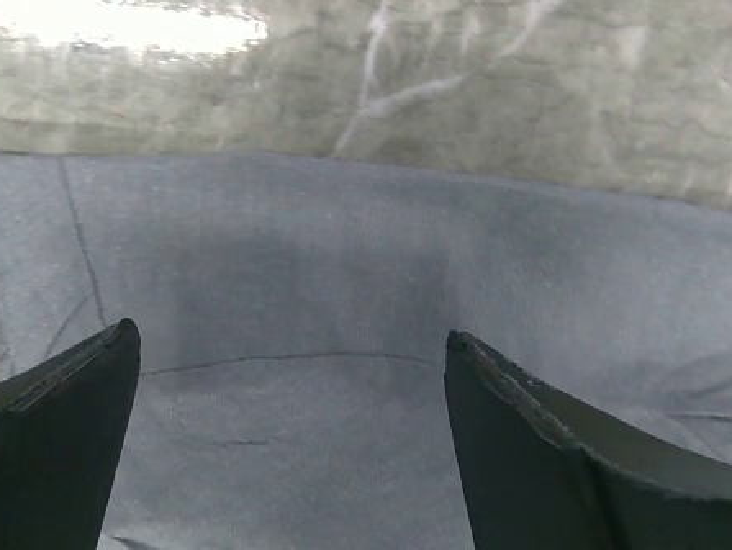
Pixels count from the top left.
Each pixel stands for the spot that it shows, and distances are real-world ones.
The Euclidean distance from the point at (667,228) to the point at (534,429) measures 5.0 inches.
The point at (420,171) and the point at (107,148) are 3.4 inches apart.
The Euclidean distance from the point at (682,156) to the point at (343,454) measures 5.3 inches.
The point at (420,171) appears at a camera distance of 7.1 inches.
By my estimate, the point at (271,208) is 7.0 inches from the camera.
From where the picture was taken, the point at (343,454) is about 8.0 inches away.
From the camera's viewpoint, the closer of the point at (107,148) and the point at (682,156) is the point at (107,148).
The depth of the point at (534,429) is 3.6 inches.
